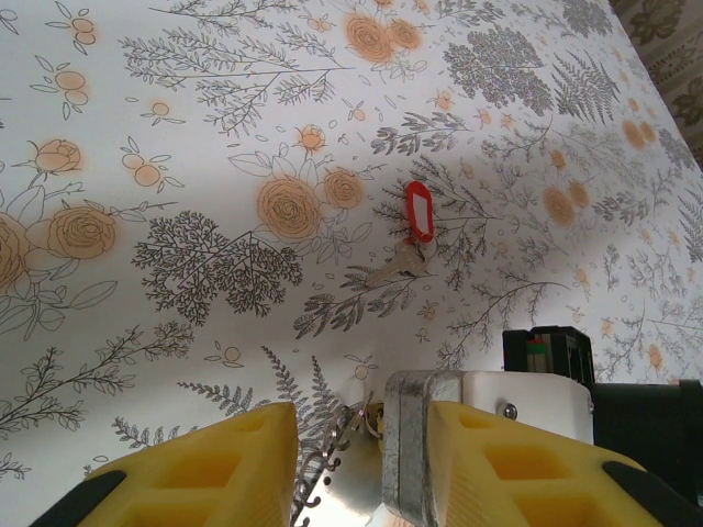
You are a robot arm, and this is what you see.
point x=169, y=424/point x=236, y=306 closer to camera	Point x=169, y=424
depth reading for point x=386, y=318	26.3 centimetres
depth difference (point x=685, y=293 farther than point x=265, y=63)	17.0 centimetres
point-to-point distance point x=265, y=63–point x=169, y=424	22.4 centimetres
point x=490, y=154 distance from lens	36.3 centimetres
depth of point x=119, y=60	23.3 centimetres
